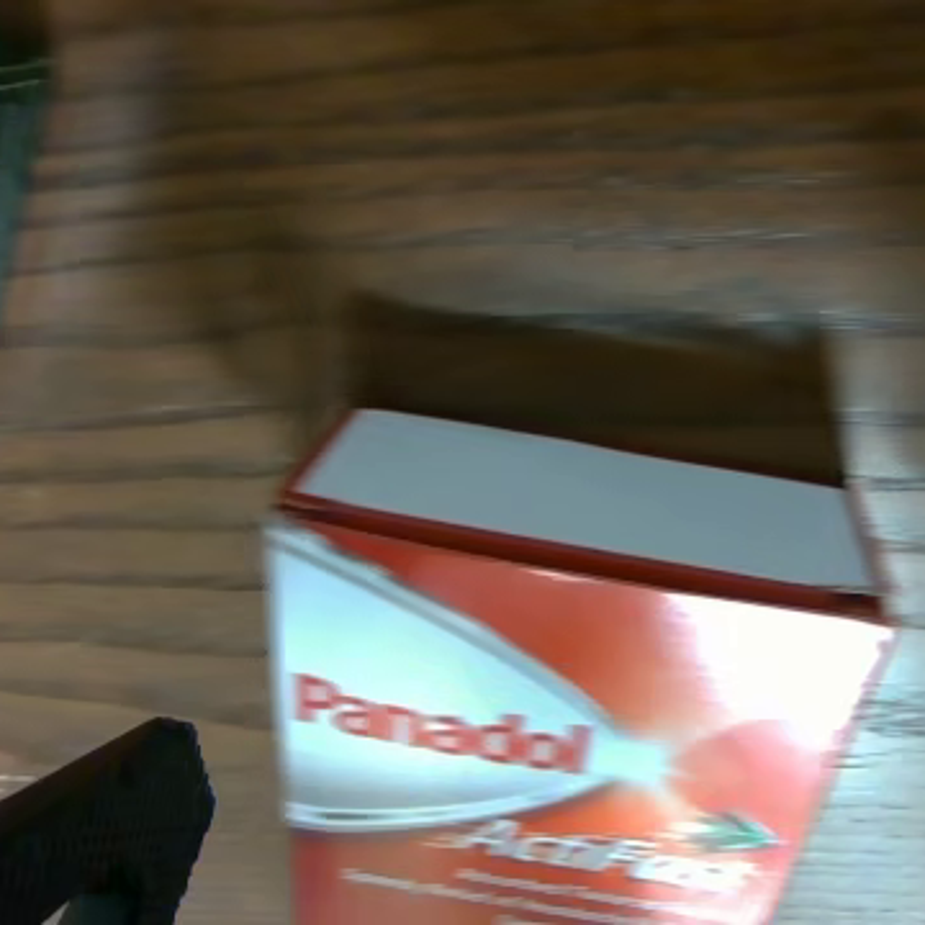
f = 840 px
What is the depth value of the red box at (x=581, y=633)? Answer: 10 centimeters
